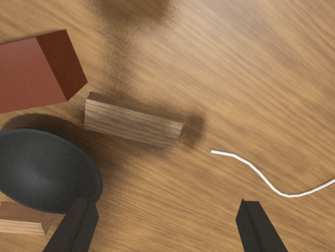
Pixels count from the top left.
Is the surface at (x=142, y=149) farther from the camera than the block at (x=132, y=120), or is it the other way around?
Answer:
the surface at (x=142, y=149)
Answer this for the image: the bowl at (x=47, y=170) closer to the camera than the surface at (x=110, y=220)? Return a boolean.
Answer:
true
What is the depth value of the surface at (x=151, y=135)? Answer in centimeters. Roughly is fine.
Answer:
17 centimeters
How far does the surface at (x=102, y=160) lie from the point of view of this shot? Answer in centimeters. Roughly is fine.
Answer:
21 centimeters
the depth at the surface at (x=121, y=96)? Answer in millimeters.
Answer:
172 millimeters
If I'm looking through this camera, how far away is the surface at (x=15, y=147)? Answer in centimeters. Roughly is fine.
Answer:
19 centimeters
